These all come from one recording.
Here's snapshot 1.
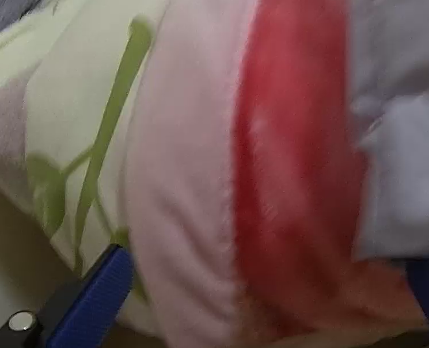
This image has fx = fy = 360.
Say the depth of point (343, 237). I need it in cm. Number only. 13.1
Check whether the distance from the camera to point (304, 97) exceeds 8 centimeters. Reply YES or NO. YES
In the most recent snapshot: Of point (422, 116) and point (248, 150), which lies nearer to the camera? point (422, 116)
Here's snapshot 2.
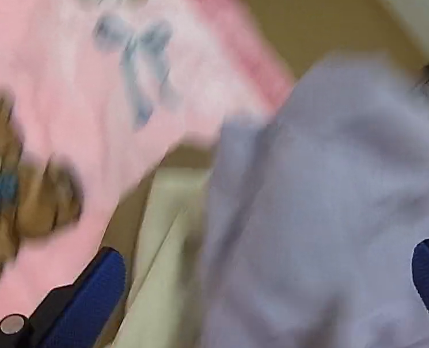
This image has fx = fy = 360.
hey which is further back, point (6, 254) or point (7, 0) point (7, 0)
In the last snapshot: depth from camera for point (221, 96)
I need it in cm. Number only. 53.7
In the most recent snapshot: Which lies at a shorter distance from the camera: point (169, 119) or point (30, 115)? point (30, 115)
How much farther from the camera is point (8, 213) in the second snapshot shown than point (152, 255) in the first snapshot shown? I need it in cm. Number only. 20.8
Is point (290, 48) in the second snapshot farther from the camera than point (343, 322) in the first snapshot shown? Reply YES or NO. YES
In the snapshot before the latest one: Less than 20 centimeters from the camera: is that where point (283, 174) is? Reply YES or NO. YES
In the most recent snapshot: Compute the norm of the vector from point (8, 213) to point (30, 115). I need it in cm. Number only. 13.0
